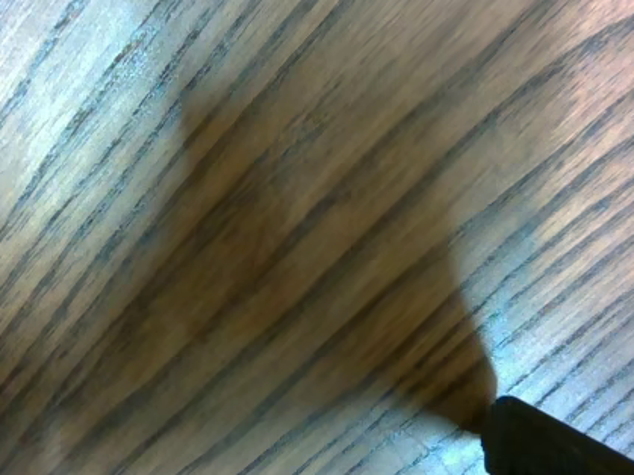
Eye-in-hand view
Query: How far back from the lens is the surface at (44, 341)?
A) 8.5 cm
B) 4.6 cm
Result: A
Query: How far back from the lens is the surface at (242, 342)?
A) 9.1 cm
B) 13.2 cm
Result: A
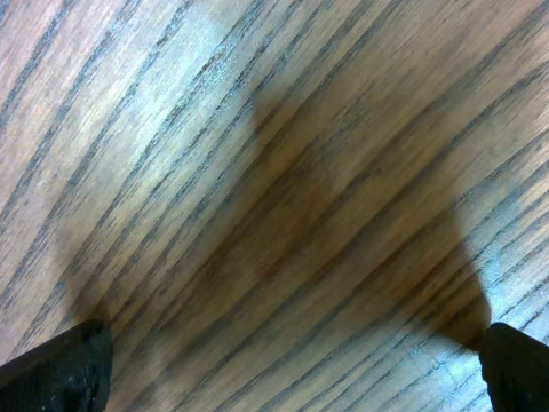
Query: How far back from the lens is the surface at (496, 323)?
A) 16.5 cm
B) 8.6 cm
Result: B
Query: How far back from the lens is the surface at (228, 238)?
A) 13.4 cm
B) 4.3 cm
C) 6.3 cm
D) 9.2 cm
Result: D
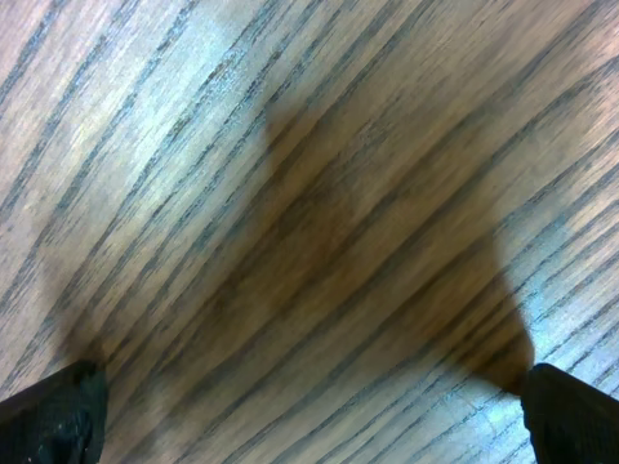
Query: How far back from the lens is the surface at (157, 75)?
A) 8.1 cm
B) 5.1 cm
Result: A
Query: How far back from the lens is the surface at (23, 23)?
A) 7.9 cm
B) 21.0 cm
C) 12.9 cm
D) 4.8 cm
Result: A
